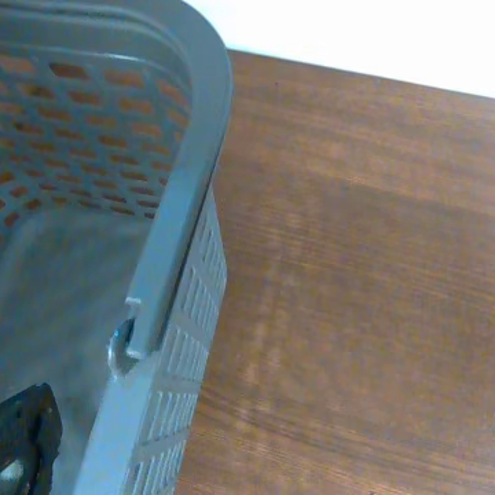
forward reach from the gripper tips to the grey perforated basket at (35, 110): 0.258m
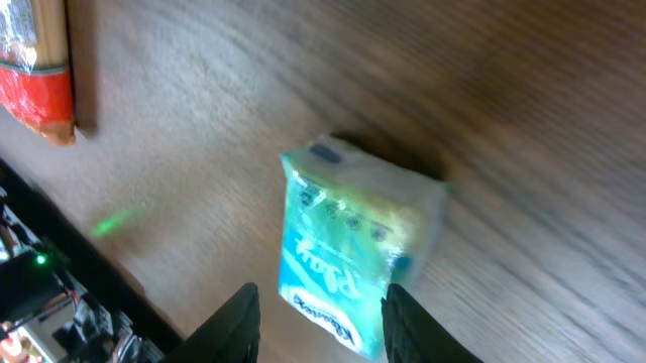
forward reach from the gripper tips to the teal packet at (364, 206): 0.007m
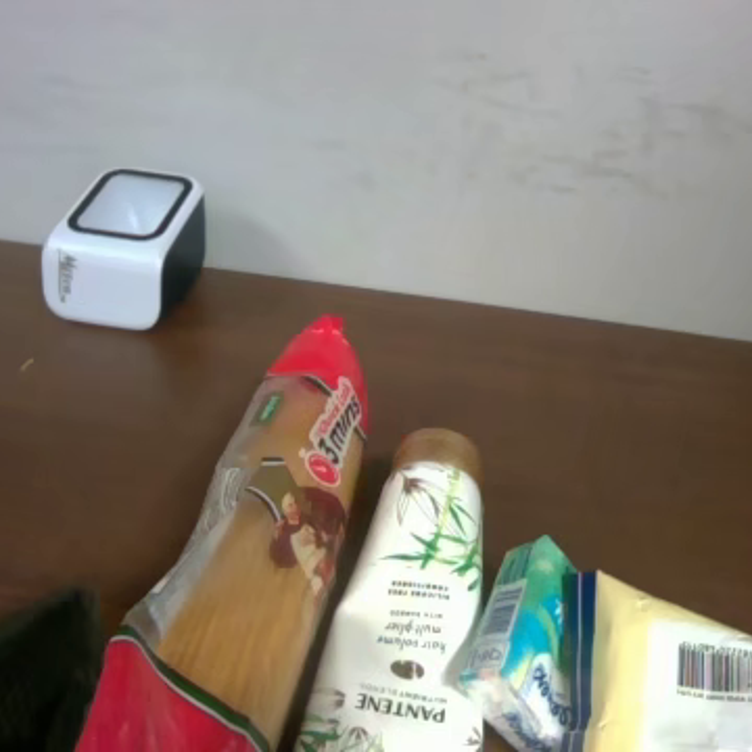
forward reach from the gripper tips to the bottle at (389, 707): 0.098m
